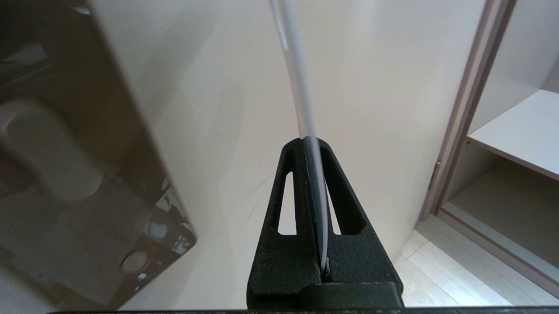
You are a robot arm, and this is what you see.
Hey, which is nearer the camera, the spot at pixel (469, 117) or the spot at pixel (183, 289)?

the spot at pixel (183, 289)

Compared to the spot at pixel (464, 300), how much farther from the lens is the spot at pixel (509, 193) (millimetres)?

287 mm, approximately.

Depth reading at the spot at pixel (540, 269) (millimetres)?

About 931 mm.

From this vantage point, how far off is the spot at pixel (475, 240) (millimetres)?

The camera is 1040 mm from the spot at pixel (475, 240).

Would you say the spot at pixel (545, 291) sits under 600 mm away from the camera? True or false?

false

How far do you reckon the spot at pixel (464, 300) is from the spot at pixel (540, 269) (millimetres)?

I'd say 296 mm.

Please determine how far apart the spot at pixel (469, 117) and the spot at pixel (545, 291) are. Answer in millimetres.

Just about 627 mm.

